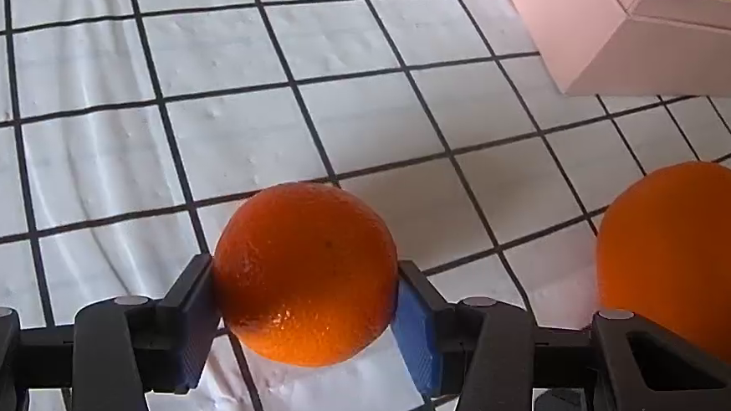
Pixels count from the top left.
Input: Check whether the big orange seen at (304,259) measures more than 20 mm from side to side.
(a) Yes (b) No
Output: a
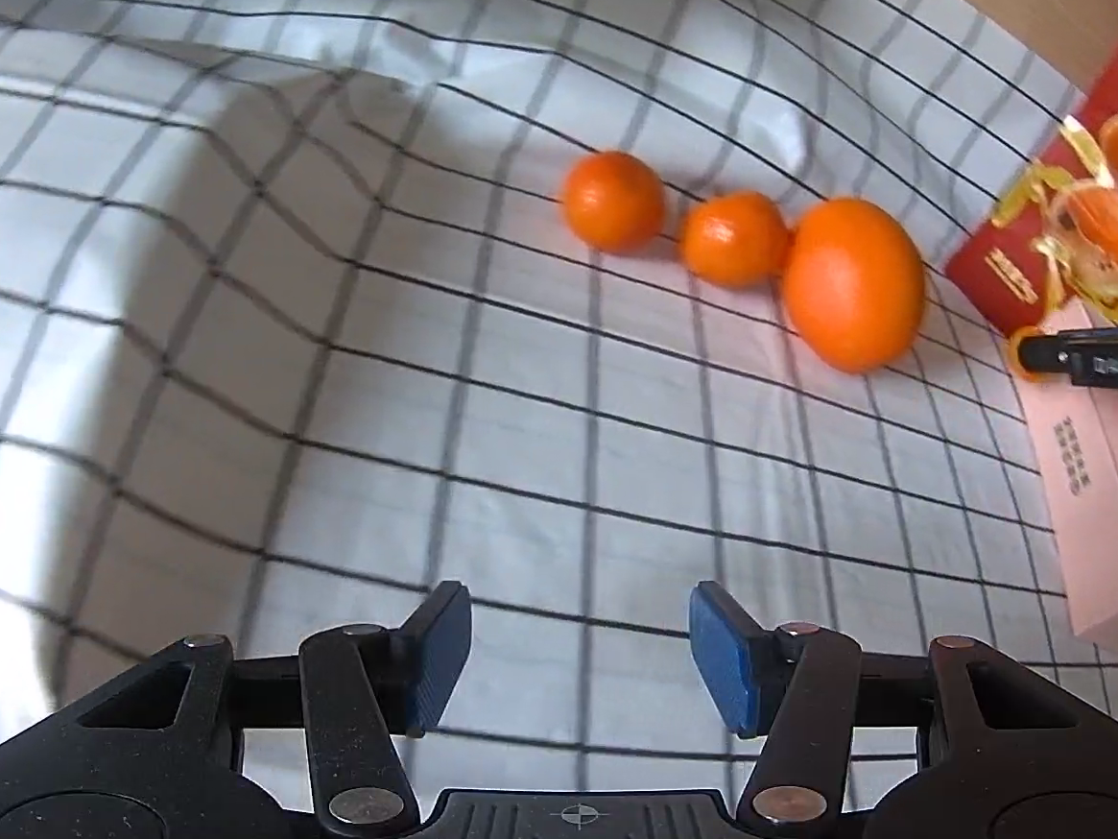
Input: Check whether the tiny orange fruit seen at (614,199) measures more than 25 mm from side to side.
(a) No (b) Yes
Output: b
